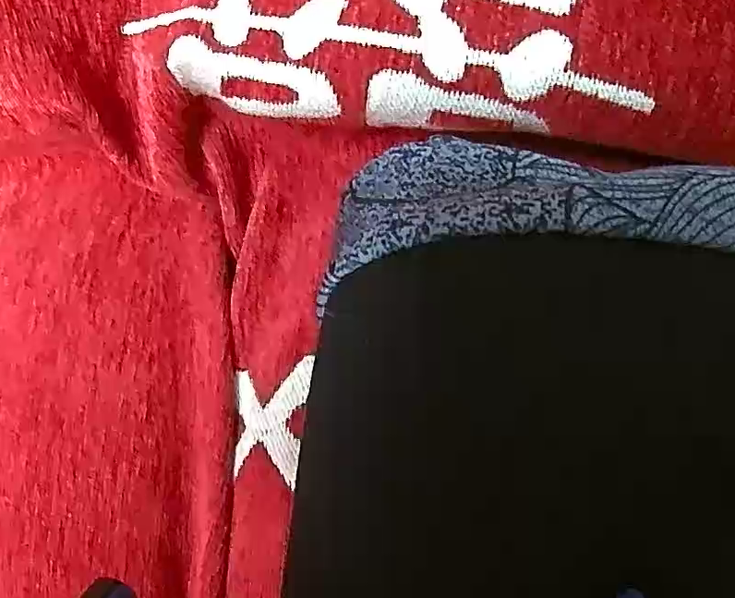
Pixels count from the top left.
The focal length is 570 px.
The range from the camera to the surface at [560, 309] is 0.142 m.
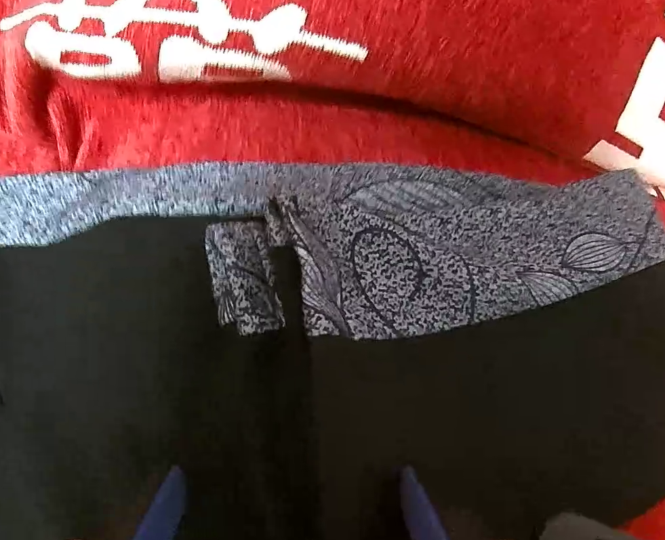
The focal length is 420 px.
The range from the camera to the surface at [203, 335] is 0.158 m.
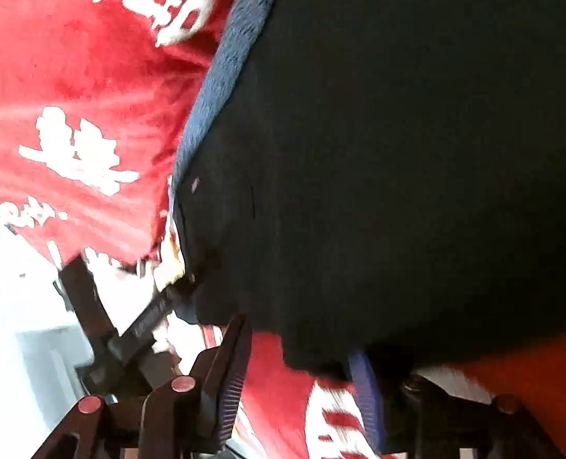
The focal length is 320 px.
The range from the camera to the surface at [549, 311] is 0.059 m.
